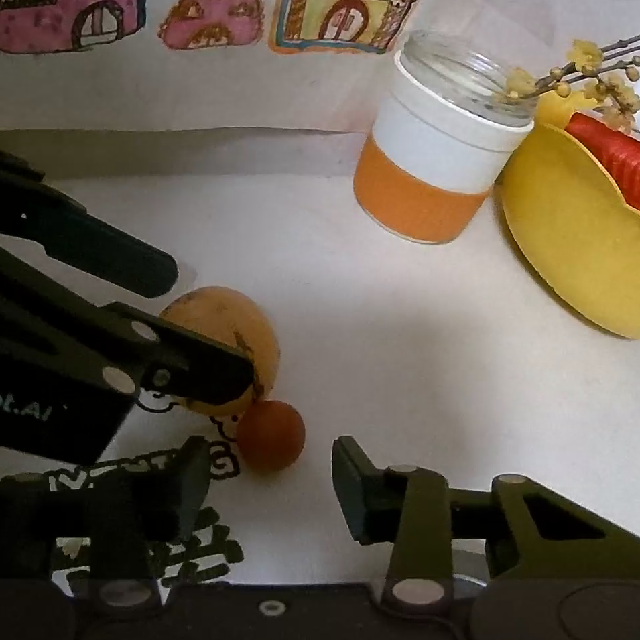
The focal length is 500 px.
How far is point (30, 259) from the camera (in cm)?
20.8
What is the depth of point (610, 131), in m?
0.259
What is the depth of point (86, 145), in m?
0.237
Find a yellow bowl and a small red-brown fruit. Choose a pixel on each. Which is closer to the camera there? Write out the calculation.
Yellow bowl: at (614, 275), depth: about 23.1 cm
Small red-brown fruit: at (270, 429), depth: about 16.5 cm
Depths: 16.5 < 23.1
Closer to the camera: small red-brown fruit
